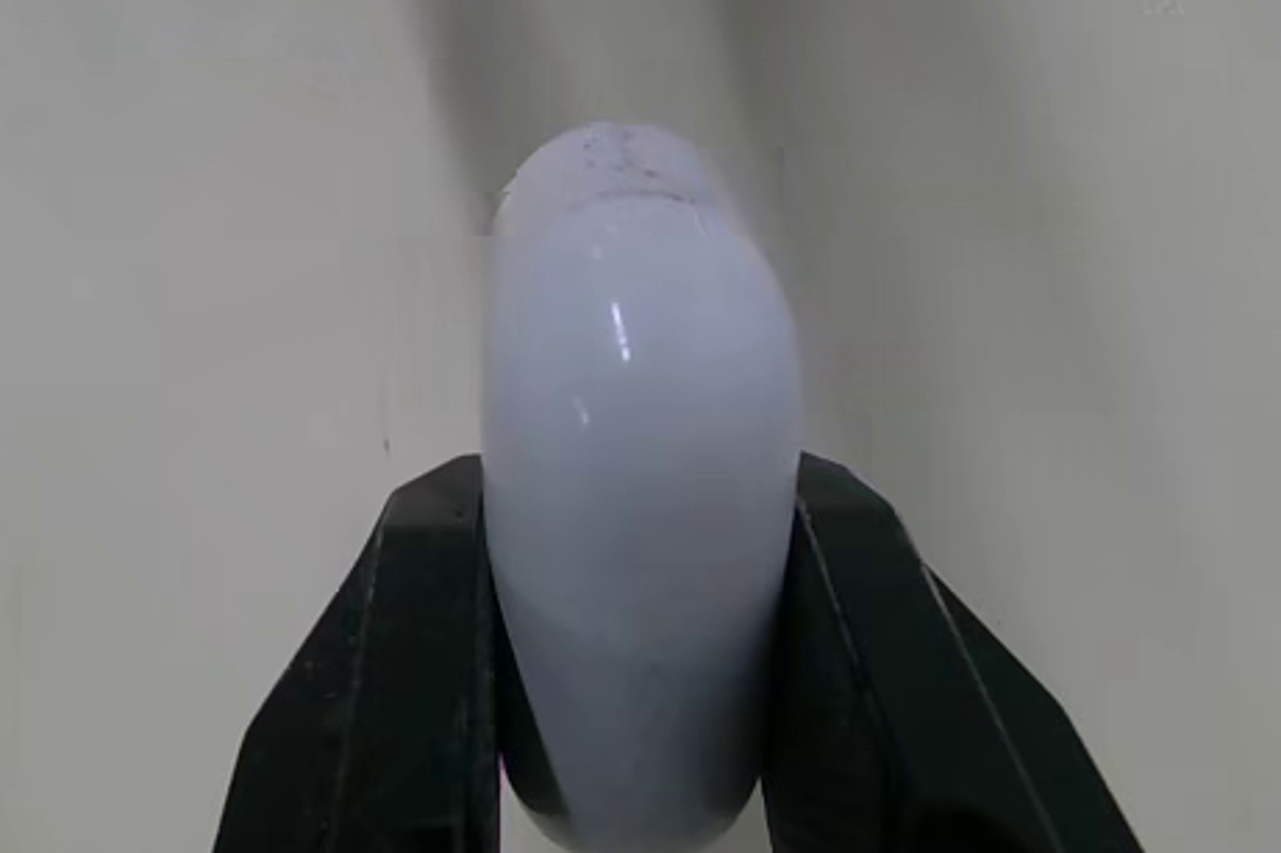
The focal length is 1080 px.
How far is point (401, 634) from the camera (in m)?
0.065
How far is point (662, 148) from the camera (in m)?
0.079
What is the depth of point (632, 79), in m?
0.175
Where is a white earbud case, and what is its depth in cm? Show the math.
Location: (632, 457)
Edges: (484, 494), (796, 494)
Size in pixels = 796 - 484 = 312 px
Actual size ~ 2.0 cm
Depth = focal length * actual size / size in pixels = 1080 * 2.0 / 312 = 6.9 cm
